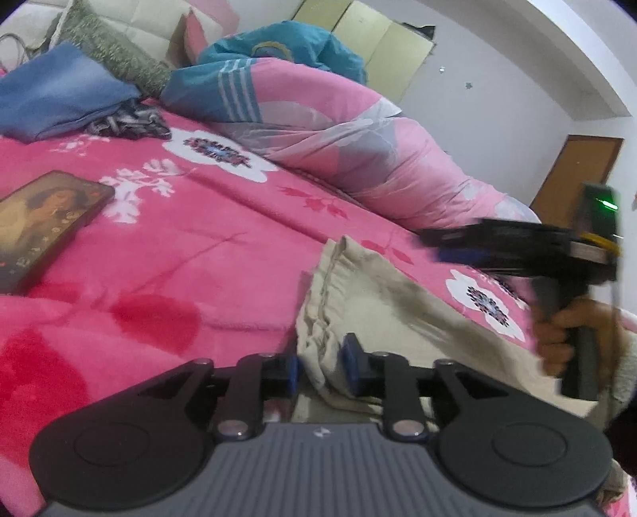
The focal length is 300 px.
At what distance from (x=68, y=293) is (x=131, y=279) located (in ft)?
0.137

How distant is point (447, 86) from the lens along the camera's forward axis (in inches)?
80.99

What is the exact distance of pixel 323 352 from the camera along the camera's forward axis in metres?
0.153

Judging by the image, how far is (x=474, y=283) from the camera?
63.4cm

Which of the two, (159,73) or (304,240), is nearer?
(304,240)

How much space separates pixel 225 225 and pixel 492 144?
2.793m

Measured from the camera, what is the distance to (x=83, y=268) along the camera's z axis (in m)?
0.128

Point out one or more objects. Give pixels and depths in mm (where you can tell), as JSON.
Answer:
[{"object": "rolled pink quilt", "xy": [358, 131], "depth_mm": 585}, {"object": "green cushion", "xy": [116, 55], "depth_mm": 444}, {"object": "beige garment", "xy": [378, 302]}, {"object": "teal garment", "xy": [286, 44], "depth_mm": 600}, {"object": "pink flowered bedspread", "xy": [179, 238], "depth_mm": 208}, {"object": "folded blue cloth", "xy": [59, 95]}]

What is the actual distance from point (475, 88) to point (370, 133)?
7.662 feet

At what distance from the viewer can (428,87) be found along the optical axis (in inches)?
82.36

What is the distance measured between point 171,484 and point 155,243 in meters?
0.181

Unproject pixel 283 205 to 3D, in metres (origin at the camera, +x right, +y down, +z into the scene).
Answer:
(-0.055, -0.099, 0.434)

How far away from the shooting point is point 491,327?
44.8cm

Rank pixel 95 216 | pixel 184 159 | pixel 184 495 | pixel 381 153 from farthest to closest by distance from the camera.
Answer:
pixel 381 153
pixel 184 159
pixel 95 216
pixel 184 495

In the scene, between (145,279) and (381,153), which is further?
(381,153)

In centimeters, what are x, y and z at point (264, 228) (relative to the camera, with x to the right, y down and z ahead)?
(-5.9, -4.6, 31.0)

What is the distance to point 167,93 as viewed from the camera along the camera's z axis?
58.6cm

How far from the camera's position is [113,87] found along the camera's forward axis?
31.0cm
